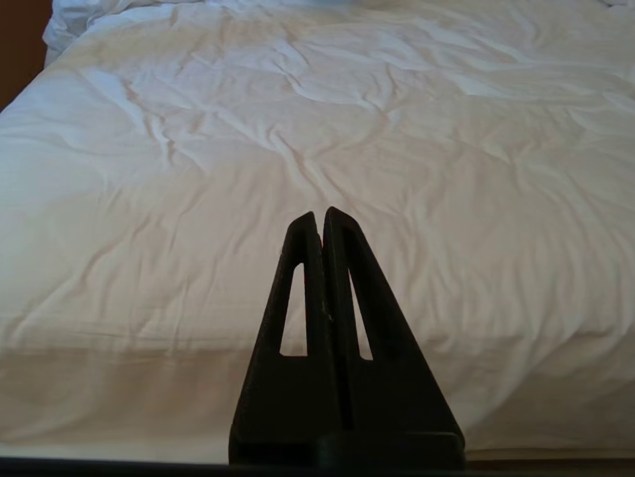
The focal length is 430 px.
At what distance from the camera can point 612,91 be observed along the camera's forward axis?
786 mm

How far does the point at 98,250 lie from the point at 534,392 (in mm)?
511

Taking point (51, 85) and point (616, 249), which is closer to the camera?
point (616, 249)

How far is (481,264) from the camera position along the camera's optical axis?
0.480m

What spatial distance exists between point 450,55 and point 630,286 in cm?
61.3

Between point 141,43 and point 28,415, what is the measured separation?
0.784 m

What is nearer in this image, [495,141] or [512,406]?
[512,406]

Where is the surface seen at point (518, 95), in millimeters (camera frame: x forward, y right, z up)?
(772, 346, 247)

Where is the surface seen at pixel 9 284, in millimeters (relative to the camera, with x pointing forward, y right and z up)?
(437, -338, -50)

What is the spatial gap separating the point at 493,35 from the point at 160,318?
0.964 meters

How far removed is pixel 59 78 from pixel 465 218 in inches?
30.72

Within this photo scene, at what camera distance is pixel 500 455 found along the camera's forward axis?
550 mm

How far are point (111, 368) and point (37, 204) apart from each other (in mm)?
243

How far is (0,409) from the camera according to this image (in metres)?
0.491

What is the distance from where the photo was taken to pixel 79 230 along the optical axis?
1.605ft

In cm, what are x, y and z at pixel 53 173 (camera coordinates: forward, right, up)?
(56.6, -37.0, 9.1)

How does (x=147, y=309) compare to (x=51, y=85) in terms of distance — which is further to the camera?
(x=51, y=85)

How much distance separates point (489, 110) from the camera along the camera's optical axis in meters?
0.731

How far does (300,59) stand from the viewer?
87.6 centimetres

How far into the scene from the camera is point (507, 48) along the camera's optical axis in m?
0.942

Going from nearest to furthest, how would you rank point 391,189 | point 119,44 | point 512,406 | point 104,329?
1. point 104,329
2. point 512,406
3. point 391,189
4. point 119,44

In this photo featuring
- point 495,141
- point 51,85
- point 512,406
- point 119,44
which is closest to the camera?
point 512,406

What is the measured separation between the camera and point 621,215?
1.771 feet
